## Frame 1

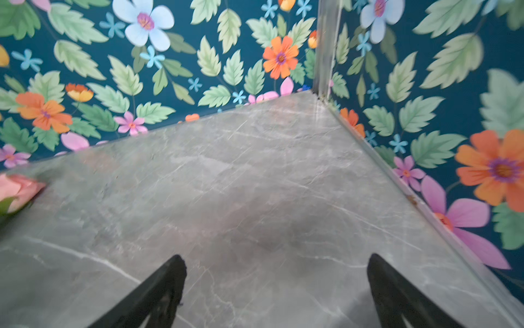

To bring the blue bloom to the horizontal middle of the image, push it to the right.
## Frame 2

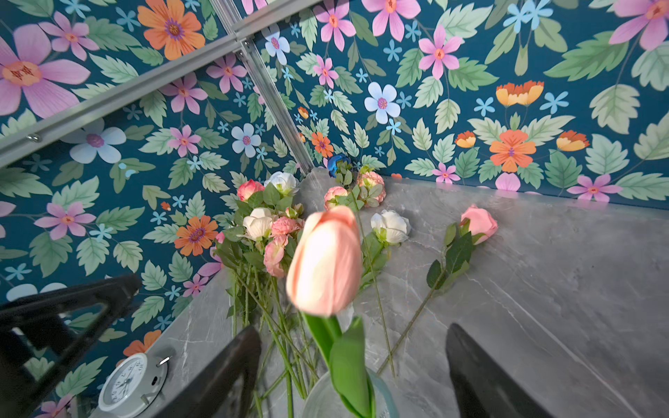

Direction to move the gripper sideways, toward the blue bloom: right.
